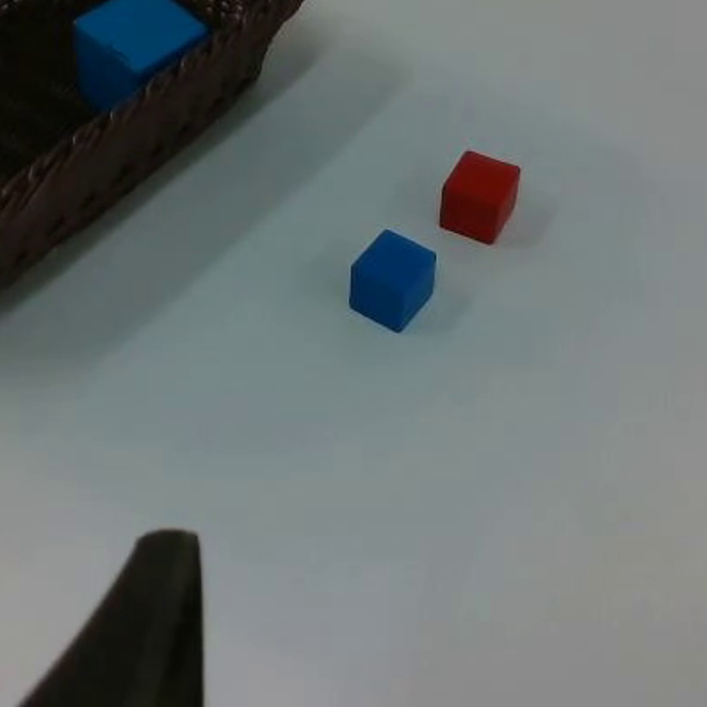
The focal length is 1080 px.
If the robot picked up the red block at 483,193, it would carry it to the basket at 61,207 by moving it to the left in the frame.
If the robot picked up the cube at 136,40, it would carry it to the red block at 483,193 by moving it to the right in the frame.
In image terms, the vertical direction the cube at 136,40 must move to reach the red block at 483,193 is down.
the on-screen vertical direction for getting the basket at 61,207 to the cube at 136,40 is up
